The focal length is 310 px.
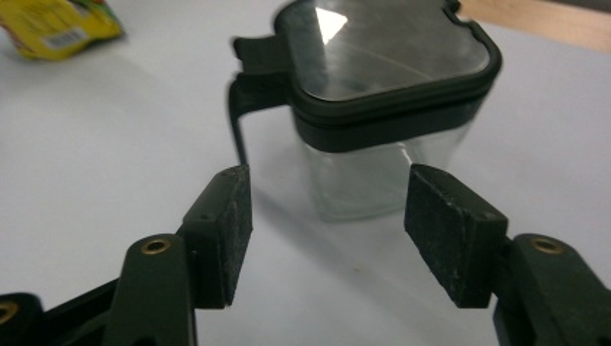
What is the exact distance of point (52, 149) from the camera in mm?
226

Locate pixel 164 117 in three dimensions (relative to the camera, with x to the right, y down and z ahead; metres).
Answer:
(-0.104, -0.041, 0.231)

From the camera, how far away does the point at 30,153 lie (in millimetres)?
226

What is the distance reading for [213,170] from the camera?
199 millimetres

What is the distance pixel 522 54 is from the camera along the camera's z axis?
228 mm

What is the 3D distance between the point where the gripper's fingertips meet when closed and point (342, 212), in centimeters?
6.4

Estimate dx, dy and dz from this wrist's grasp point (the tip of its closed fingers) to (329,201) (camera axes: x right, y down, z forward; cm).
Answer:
(0.5, 1.0, 6.6)

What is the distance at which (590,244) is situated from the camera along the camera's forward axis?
0.491 feet

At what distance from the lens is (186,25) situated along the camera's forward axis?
0.30 meters

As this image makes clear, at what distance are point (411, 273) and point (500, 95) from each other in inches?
5.47

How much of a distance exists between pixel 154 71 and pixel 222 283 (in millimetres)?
248

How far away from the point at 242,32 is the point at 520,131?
0.767 feet

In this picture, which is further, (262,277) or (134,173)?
(134,173)

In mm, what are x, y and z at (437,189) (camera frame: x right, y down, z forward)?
(35, 4, 82)

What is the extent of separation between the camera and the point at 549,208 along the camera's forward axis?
0.530ft

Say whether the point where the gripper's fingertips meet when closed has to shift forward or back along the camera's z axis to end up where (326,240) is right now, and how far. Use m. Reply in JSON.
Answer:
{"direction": "forward", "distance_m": 0.054}

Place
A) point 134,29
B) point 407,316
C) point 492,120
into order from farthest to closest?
point 134,29 → point 492,120 → point 407,316

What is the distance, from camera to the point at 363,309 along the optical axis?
14.5cm

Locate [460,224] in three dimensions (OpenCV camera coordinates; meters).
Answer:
(0.035, 0.012, 0.071)

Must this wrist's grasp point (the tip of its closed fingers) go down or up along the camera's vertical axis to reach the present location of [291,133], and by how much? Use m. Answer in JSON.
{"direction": "up", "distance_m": 0.033}

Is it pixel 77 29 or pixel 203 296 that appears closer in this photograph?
pixel 203 296

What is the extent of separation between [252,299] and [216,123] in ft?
0.41

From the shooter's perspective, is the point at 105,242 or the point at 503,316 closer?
the point at 503,316

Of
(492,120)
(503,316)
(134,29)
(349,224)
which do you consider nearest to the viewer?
(503,316)

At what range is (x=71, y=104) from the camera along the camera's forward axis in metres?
0.25

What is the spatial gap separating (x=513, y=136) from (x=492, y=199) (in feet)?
0.16

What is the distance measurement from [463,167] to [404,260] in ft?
0.22
